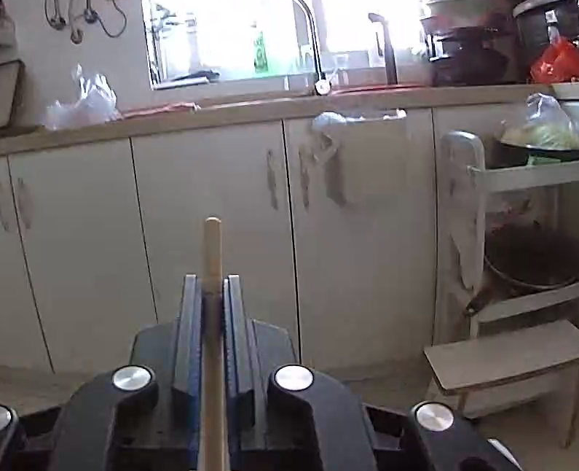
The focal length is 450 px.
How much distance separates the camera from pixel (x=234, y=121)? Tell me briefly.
The camera sees pixel (x=234, y=121) at a depth of 1026 millimeters.
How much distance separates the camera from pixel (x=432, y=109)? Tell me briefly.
The camera sees pixel (x=432, y=109) at a depth of 1032 millimeters.
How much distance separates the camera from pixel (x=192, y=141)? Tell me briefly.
The camera sees pixel (x=192, y=141) at a depth of 1037 millimeters.
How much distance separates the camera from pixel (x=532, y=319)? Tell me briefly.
The camera sees pixel (x=532, y=319) at a depth of 946 millimeters.
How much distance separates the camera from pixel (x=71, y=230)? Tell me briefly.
The camera sees pixel (x=71, y=230) at a depth of 1085 millimeters.
